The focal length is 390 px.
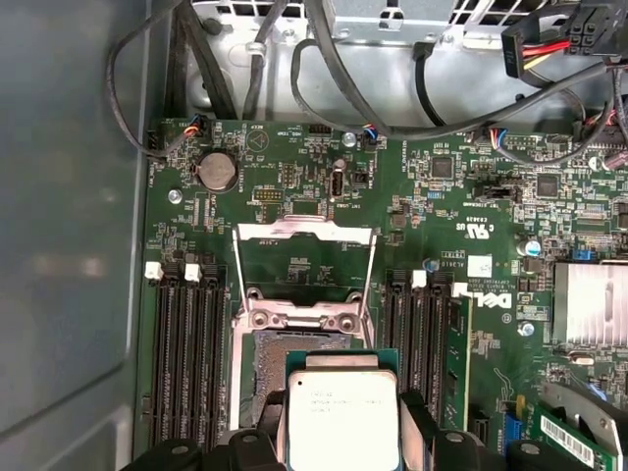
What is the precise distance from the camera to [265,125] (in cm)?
21.4

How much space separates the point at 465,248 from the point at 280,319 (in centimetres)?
10.7

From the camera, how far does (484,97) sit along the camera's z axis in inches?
8.94

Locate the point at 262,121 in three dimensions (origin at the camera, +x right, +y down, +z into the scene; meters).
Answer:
(-0.028, -0.066, 0.215)

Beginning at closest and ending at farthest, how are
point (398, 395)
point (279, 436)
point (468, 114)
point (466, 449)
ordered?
point (466, 449)
point (279, 436)
point (398, 395)
point (468, 114)

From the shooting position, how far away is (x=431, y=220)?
0.212 metres

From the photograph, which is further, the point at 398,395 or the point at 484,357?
the point at 484,357

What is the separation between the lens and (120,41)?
0.179 m

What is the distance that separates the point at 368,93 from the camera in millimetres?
228

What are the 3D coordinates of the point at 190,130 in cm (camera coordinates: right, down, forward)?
(-6.1, -5.6, 19.4)

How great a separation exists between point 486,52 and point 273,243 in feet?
0.555

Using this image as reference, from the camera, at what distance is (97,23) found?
0.166 metres

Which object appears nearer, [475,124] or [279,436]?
[279,436]

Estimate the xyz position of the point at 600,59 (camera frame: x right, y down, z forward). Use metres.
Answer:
(0.165, -0.104, 0.221)

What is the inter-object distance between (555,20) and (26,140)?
0.260 m

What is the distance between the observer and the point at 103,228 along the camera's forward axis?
0.587 ft

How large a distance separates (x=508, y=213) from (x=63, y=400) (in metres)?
0.229

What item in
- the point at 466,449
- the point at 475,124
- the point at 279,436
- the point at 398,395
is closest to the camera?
the point at 466,449

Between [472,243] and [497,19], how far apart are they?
4.95 inches

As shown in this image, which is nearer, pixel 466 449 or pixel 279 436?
pixel 466 449

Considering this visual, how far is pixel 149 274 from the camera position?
196 millimetres

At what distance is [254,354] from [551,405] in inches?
5.75

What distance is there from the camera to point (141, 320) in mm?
211
